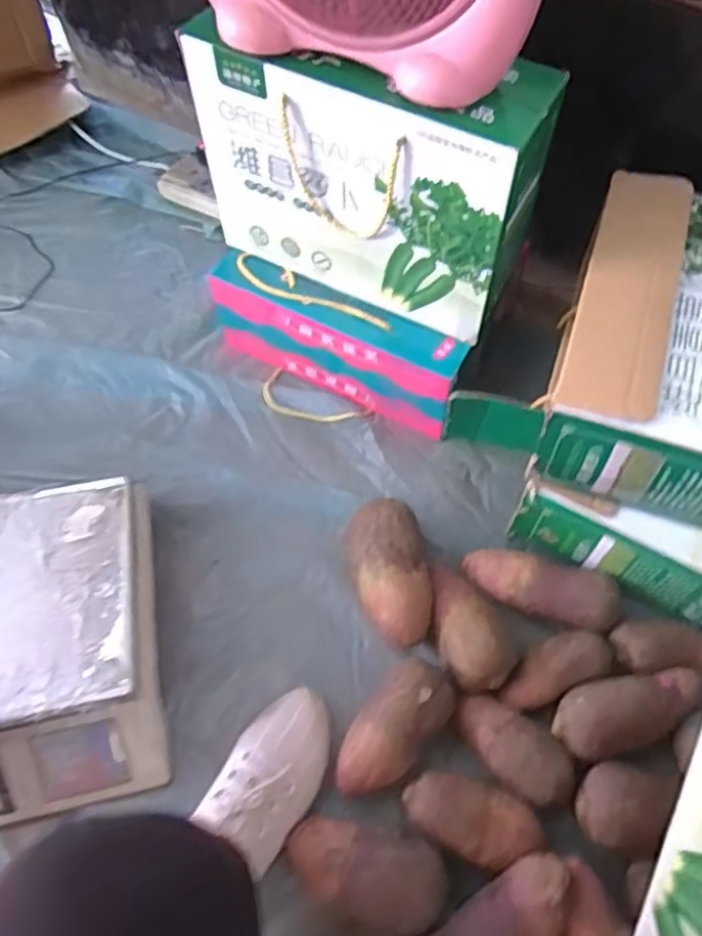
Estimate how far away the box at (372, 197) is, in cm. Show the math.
Endpoints: (176, 34), (553, 138)
Real span ≈ 43.4 cm
Span in the image = √((553 - 176)² + (138 - 34)²) = 391 px
Focal length ≈ 680 px
Distance from the camera = focal length · real span / span in the image = 680 · 43.4 / 391 = 75.5 cm
